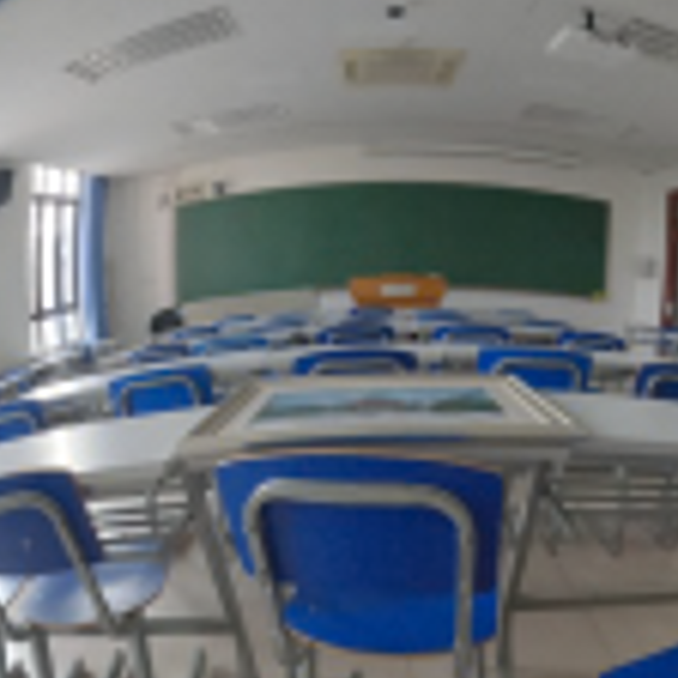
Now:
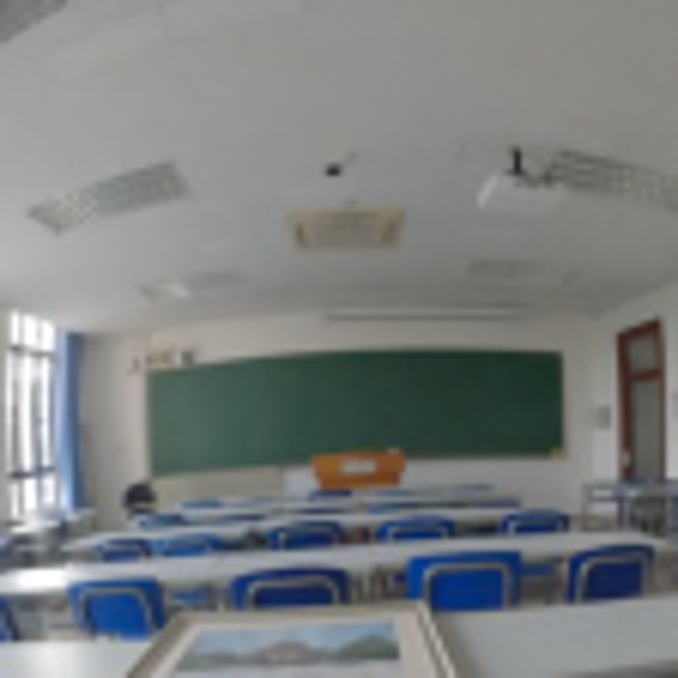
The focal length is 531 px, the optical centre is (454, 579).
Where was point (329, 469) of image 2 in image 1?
[368, 290]
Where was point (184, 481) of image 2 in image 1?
[213, 305]
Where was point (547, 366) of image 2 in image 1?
[595, 213]
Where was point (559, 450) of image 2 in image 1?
[601, 293]
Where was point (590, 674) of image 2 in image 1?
out of view
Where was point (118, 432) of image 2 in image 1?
[144, 265]
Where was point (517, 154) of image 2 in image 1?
[590, 14]
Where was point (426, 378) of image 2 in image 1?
[470, 210]
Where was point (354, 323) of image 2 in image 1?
[396, 156]
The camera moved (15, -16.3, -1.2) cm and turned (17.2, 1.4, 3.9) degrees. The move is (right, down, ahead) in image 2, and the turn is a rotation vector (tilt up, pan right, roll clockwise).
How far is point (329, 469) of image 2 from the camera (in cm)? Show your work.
Same point in image 1: (368, 290)
Lens distortion: too large to triangulate
Estimated depth ≈ 525.0 cm
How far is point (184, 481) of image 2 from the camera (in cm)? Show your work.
Same point in image 1: (213, 305)
Lens distortion: too large to triangulate
Estimated depth ≈ 619.6 cm
